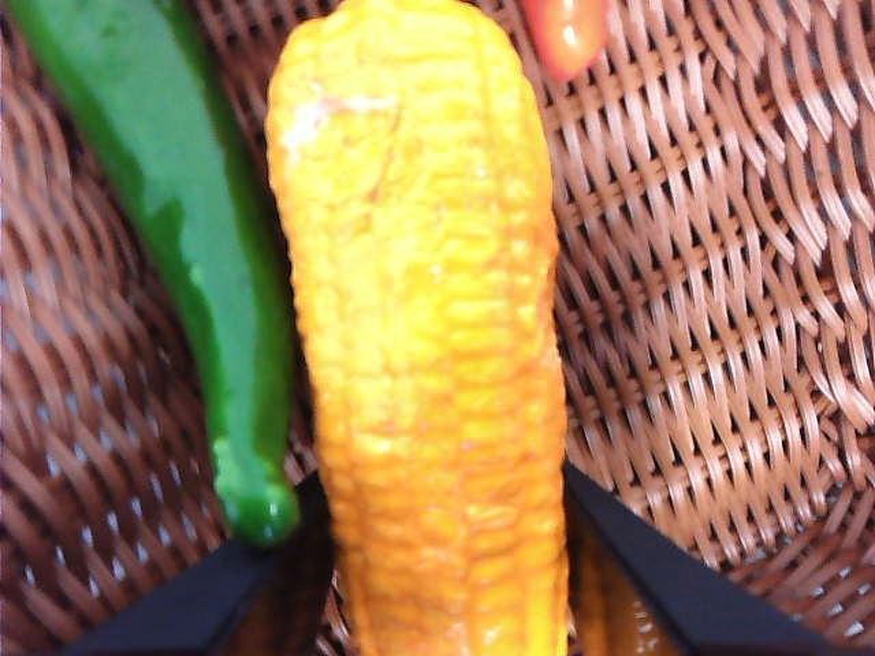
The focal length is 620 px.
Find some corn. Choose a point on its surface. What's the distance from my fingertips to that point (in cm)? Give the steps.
Where the fingertips would meet: at (452, 477), depth ≈ 12.3 cm
Corn: at (408, 160), depth ≈ 8.6 cm
Forward = object depth - fingertip depth = 8.6 - 12.3 = -3.7 cm
Right of the fingertips ≈ -0.6 cm
Down from the fingertips ≈ -5.3 cm
Total distance = sqrt(forward^2 + right^2 + down^2) = sqrt((-3.7)^2 + (-0.6)^2 + (-5.3)^2) = 6.5 cm
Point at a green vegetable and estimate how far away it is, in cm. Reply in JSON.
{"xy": [126, 62], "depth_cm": 11.3}
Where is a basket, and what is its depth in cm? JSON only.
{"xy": [712, 142], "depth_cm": 13.8}
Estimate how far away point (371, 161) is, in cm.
8.6
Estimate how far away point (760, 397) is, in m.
0.142
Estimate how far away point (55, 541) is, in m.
0.100
